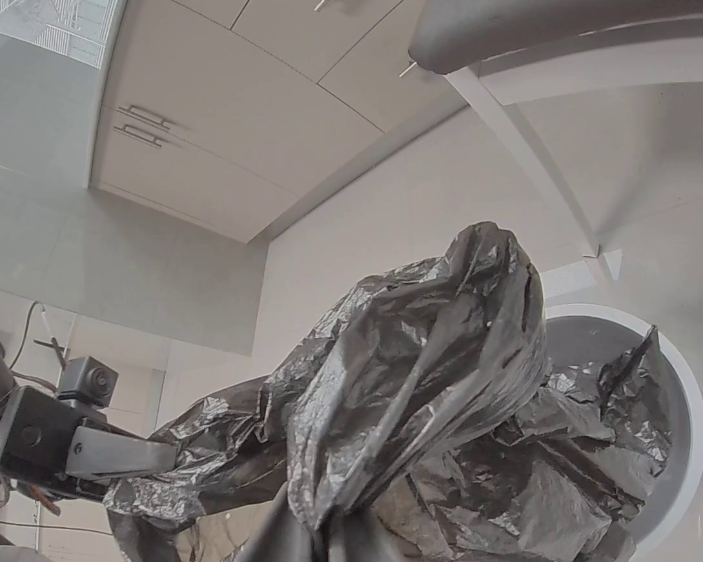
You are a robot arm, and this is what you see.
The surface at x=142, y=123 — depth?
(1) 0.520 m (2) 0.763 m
(2) 0.763 m
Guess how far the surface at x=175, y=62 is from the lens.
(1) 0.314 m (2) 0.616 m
(2) 0.616 m
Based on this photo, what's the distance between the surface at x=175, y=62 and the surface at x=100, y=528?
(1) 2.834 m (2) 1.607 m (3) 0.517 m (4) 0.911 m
(1) 2.834 m
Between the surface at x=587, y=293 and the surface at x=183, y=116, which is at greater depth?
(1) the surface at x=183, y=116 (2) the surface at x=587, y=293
(1) the surface at x=183, y=116
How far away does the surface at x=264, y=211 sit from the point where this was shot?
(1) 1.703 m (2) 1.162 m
(2) 1.162 m
